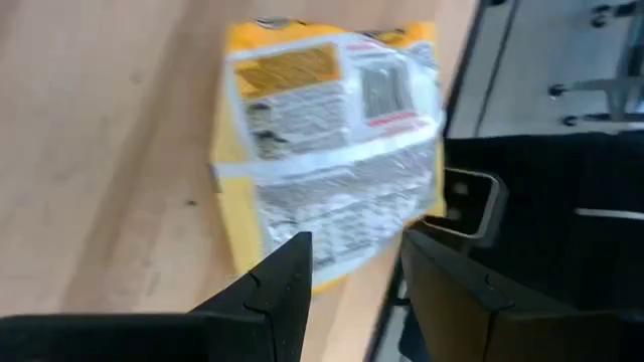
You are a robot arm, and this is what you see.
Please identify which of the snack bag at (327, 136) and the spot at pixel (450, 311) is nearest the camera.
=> the spot at pixel (450, 311)
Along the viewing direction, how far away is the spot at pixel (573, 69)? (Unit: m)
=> 2.971 m
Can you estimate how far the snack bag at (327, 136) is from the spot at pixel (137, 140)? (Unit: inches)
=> 2.7 in
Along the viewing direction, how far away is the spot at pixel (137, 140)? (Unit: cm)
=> 11.5 cm
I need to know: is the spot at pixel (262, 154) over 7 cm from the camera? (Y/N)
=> Y
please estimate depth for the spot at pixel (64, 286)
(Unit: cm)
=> 10.8 cm
